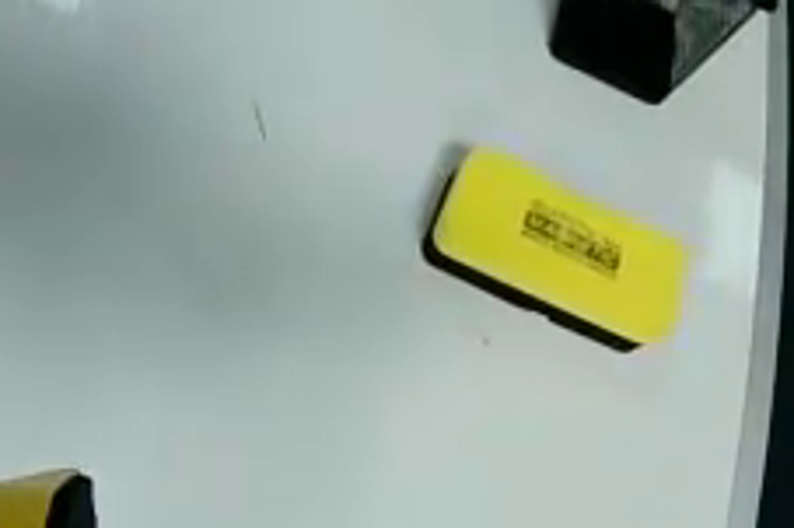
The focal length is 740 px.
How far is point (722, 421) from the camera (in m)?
0.328
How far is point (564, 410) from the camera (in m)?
0.300
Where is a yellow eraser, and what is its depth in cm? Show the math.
Location: (529, 239)
Endpoints: (446, 197), (678, 312)
Apparent span = sqrt((678 - 446)**2 + (312 - 197)**2) = 259 px
True span ~ 11.4 cm
Distance from the camera = focal length * true span / apparent span = 740 * 11.4 / 259 = 32.6 cm
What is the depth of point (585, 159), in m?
0.364
